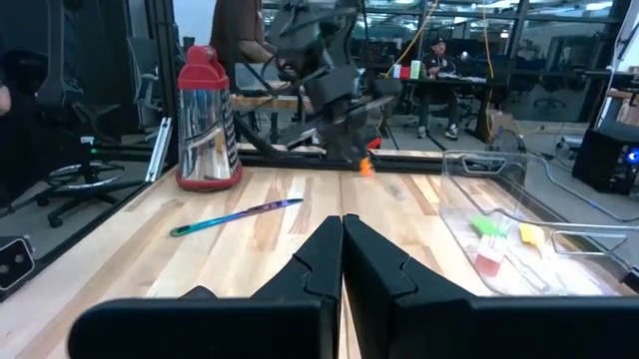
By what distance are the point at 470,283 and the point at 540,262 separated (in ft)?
0.404

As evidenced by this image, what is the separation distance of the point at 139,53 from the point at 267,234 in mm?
3868

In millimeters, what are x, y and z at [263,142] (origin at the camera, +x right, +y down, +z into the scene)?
(-124, -83, 743)

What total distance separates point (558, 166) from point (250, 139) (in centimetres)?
373.3

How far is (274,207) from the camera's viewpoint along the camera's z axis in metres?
0.567

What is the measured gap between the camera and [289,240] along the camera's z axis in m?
0.474

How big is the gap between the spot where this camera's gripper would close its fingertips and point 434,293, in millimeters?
51

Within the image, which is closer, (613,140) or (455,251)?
(455,251)

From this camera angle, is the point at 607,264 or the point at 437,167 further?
the point at 437,167

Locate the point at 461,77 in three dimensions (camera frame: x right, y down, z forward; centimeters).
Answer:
(177.3, -124.6, 398.6)

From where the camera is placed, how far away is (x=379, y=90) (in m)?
0.451

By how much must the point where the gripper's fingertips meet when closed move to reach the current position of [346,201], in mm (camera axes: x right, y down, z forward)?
(43, 24, 491)

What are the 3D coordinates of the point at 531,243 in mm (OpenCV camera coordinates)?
(322, 98, 485)

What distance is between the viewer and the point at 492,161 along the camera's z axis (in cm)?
68.4

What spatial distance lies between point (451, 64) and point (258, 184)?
400.9cm

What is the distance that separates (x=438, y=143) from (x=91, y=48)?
3717 millimetres

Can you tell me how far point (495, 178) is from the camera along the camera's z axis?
0.708 metres

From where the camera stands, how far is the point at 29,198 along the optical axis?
7.632ft

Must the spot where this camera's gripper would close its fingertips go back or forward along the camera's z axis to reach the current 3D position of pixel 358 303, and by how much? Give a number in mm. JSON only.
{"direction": "back", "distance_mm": 25}

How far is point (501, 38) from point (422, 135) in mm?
1452

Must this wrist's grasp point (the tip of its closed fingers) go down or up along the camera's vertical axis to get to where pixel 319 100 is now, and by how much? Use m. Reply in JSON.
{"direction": "up", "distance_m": 0.122}

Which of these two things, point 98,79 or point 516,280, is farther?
point 98,79

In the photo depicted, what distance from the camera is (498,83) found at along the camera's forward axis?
4.048 metres

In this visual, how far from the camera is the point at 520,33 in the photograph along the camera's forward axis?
12.648 ft

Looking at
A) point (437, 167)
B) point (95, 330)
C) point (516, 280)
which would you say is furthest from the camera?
point (437, 167)

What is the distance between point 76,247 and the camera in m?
0.434

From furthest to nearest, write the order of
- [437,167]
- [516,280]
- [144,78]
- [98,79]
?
1. [144,78]
2. [98,79]
3. [437,167]
4. [516,280]
